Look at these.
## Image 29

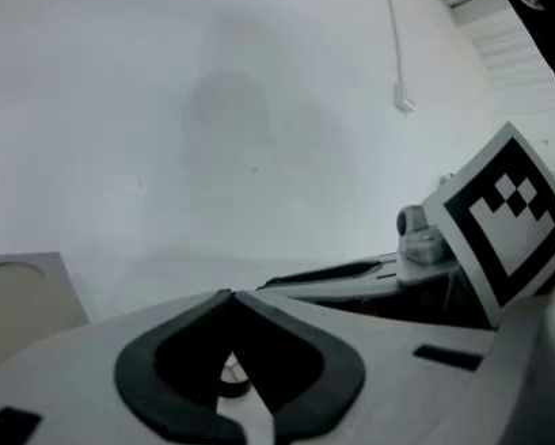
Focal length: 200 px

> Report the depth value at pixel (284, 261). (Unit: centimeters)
56.0
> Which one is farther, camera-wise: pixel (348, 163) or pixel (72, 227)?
pixel (348, 163)
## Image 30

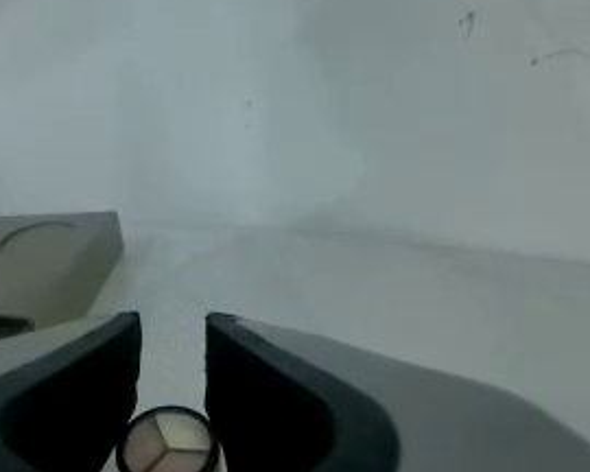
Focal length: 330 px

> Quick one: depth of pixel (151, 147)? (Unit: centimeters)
50.8
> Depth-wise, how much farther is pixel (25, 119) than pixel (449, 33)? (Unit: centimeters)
43.7
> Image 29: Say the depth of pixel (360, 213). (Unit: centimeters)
66.1
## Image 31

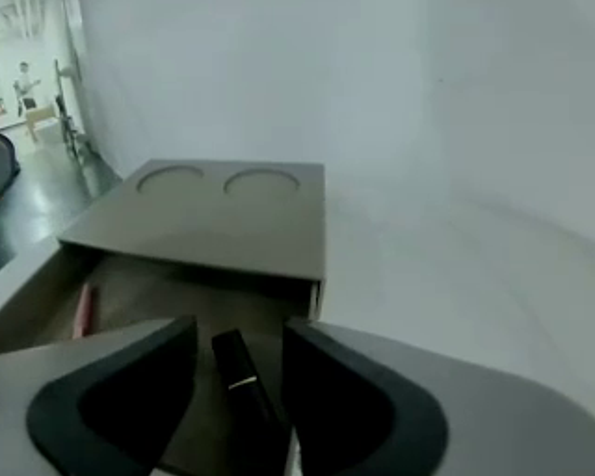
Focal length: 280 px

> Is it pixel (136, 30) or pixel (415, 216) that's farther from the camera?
pixel (136, 30)
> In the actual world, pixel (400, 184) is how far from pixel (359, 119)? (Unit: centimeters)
12.9
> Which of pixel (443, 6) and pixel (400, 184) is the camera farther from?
pixel (400, 184)
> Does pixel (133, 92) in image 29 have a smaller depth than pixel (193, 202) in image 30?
Yes
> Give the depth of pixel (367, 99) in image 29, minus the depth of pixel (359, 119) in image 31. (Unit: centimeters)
13.7
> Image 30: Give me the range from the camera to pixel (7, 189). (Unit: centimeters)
101.5
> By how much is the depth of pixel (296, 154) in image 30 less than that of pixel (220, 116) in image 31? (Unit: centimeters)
29.9
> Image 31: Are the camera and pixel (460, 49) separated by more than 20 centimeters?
Yes
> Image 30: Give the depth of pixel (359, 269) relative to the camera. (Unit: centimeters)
35.7
